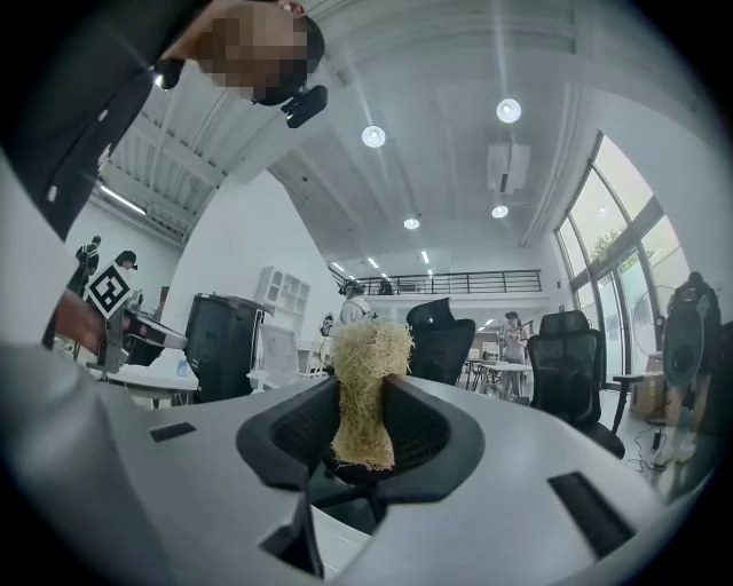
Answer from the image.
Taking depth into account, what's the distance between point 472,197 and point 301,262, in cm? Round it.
approximately 535 centimetres
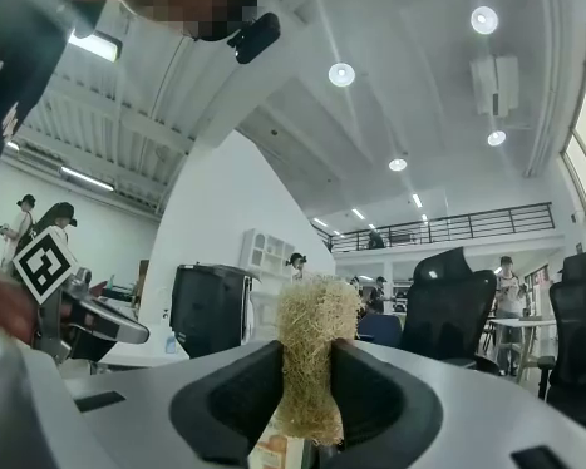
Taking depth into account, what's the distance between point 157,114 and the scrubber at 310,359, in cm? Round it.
approximately 283 centimetres
